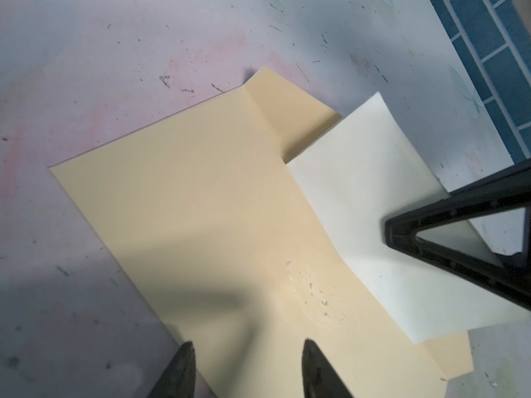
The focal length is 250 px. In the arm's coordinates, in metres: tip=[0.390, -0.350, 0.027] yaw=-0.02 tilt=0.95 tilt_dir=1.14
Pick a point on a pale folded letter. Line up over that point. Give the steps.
Pale folded letter: at (364, 202)
Where the gripper would land: (225, 348)
Gap right in the image ≈ 0.075 m
Gap up in the image ≈ 0.068 m
Image right, in the arm's axes = (cos(yaw), sin(yaw)) = (cos(-0.02), sin(-0.02)) = (1.000, -0.020)
Image up, in the arm's axes = (-sin(yaw), cos(yaw)) = (0.020, 1.000)
Move = gap right × image right + gap up × image up = 0.075 × (1.000, -0.020) + 0.068 × (0.020, 1.000) = (0.076, 0.067) m
Target = tip + move = (0.390, -0.350) + (0.076, 0.067) = (0.466, -0.283) m
Distance to move = √(0.076² + 0.067²) = 0.101 m
Lined up to begin with (within 0.02 m)? 0.101 ≥ 0.02, so no
